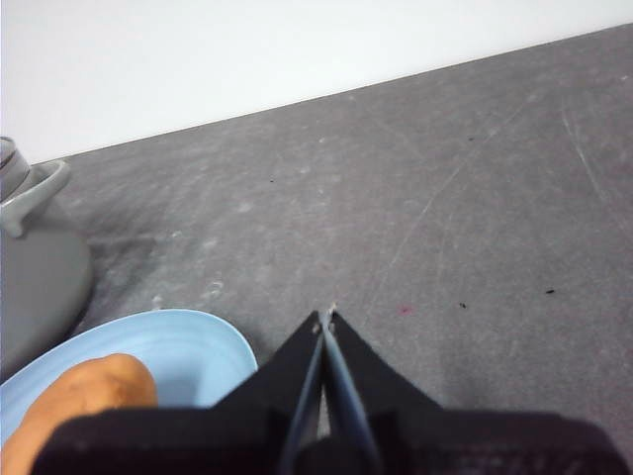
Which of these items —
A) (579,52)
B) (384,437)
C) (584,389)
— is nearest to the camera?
(384,437)

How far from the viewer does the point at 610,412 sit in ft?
0.68

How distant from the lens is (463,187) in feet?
1.31

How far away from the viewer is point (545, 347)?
24.5cm

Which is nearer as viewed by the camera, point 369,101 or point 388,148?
point 388,148

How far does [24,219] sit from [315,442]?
31.6 centimetres

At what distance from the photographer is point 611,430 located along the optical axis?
0.661 feet

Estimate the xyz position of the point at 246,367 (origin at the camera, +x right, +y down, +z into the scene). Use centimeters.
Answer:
(-4.6, 7.9, 26.7)

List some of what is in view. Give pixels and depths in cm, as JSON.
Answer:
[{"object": "plate", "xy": [189, 350], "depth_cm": 30.7}, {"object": "potato", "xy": [80, 401], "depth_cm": 21.8}]

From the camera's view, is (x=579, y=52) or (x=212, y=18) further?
(x=212, y=18)

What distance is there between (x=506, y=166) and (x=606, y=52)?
12.36 inches

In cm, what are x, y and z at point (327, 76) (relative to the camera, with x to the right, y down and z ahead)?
(0.6, -26.0, 72.8)

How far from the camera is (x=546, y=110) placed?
484 millimetres

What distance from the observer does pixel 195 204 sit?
1.686ft

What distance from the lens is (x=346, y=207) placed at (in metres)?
0.42

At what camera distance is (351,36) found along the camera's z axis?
0.69 meters

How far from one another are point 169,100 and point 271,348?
0.60m

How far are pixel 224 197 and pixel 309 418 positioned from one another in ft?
1.43
